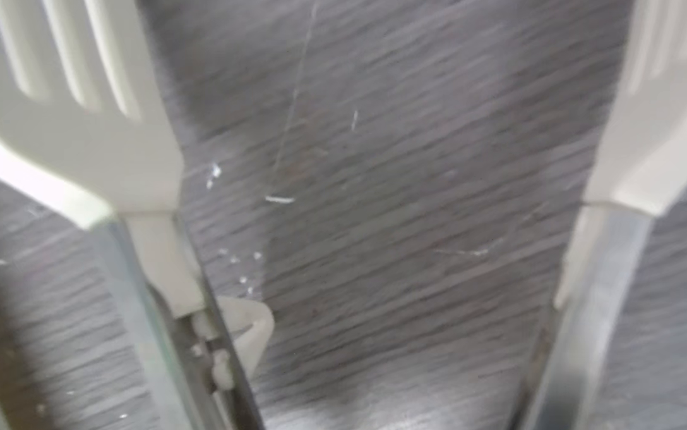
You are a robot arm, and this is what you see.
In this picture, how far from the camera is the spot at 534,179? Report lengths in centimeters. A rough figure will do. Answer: ~10 cm
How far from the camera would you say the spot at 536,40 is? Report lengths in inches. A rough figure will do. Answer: ~4 in
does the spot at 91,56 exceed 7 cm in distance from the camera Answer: yes
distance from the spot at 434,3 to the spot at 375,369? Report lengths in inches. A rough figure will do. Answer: ~3 in
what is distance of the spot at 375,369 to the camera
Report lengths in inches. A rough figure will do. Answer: ~4 in
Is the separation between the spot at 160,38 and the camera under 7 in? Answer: yes
